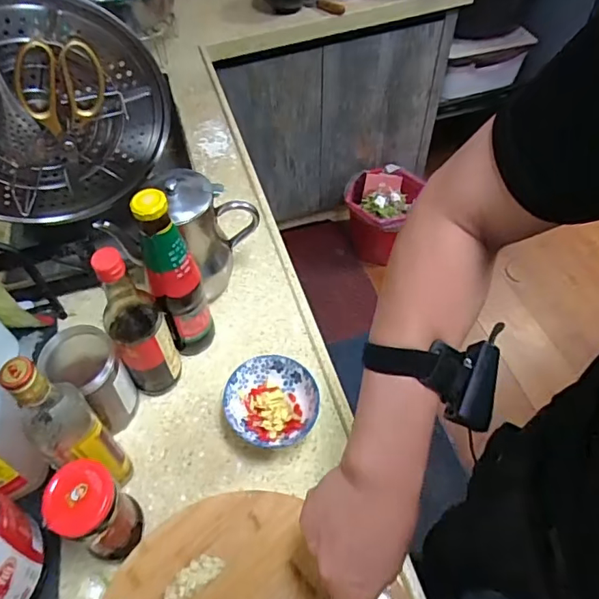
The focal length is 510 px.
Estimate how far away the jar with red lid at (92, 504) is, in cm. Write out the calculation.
Opposite edges: (47, 484), (142, 536)
Physical size ≈ 11.0 cm
Size in pixels = √((142 − 47)² + (536 − 484)²) = 108 px
Distance from the camera = focal length × physical size ÷ size in pixels = 510 × 11.0 ÷ 108 = 51.9 cm
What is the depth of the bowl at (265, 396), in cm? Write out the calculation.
Opposite edges: (222, 402), (320, 402)
Physical size ≈ 11.9 cm
Size in pixels = 320 − 222 = 98 px
Distance from the camera = focal length × physical size ÷ size in pixels = 510 × 11.9 ÷ 98 = 61.9 cm
